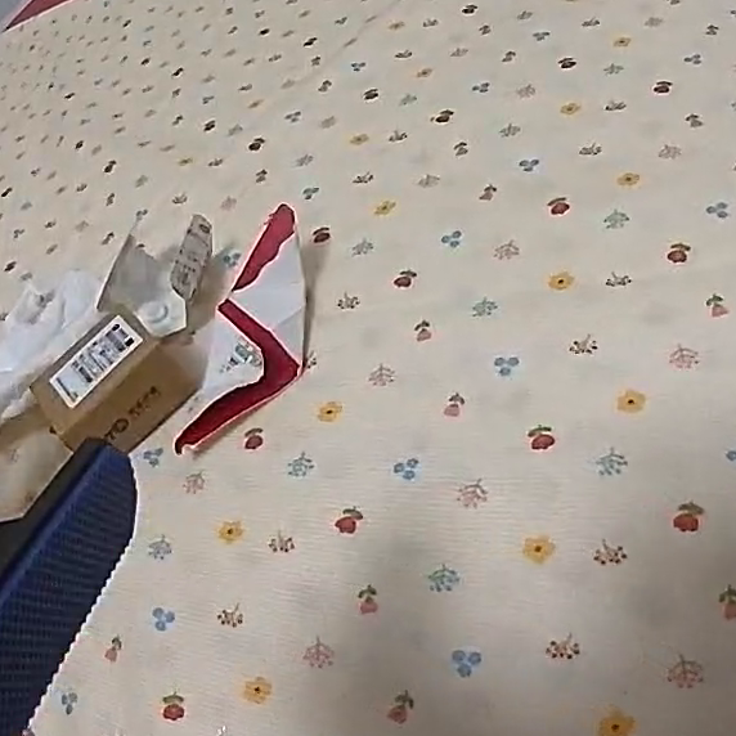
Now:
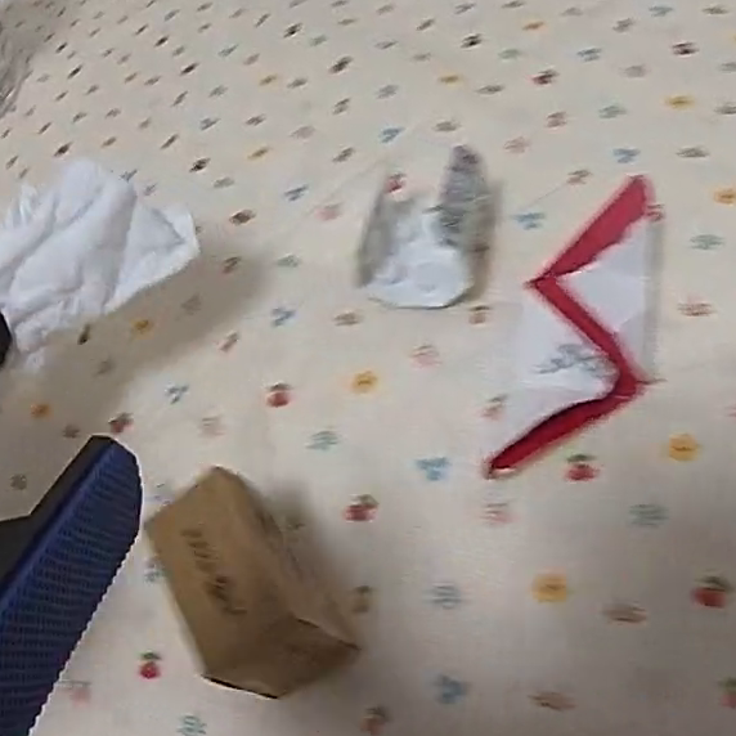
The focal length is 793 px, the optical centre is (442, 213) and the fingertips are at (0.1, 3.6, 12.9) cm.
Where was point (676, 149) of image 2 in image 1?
[348, 180]
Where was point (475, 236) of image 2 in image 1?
[189, 281]
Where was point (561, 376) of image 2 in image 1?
[236, 371]
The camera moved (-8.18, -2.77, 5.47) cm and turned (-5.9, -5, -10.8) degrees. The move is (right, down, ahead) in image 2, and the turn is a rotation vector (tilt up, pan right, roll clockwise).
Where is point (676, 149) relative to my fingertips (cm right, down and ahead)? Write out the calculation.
Match in image 1: (348, 180)
Lens distortion: small
Without the rotation = (348, 180) rotated by (5.9, 5, 10.8) degrees = (432, 88)
Shift in x = 432 - 676 = -244 px
Pixels from centre = 432 - 442 = -10 px
Depth = (focal length * move right - pixels from centre * move ahead) / shift = (793 * (-8.18) - (-10) * 5.47) / (-244) = (-6486.74 - (-54.7)) / (-244) = -6432.04 / (-244) = 26.4 cm
Right of the camera ≈ 8.0 cm
Down from the camera ≈ -2.2 cm
From the fingertips = (right, down, depth) - fingertips = (8.0, -2.2, 26.4) - (0.1, 3.6, 12.9) = (7.9, -5.8, 13.5) cm
Between the fingers? no
